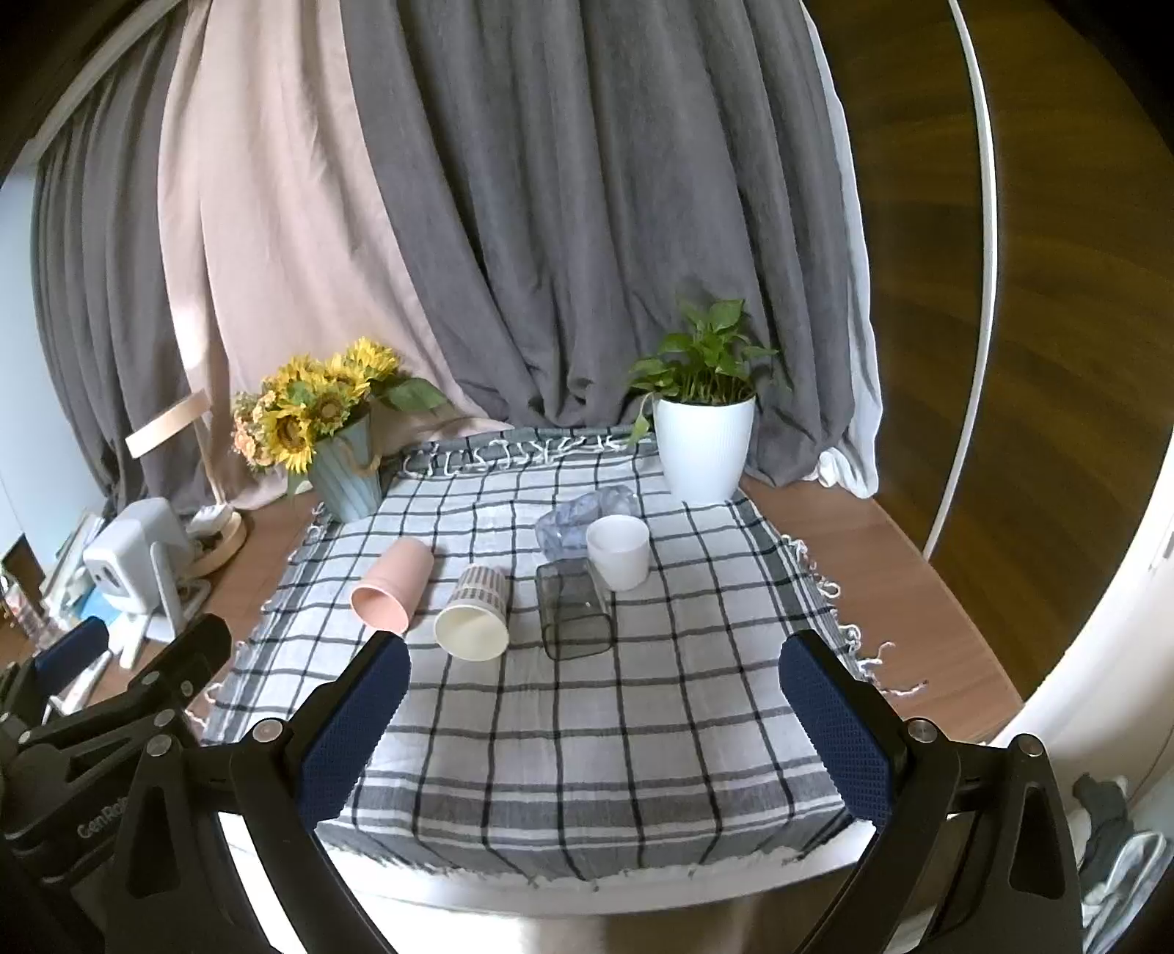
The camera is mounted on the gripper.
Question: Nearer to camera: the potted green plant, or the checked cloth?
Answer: checked cloth

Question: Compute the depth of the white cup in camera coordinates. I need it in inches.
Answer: 18.9

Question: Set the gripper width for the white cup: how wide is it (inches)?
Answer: 2.6

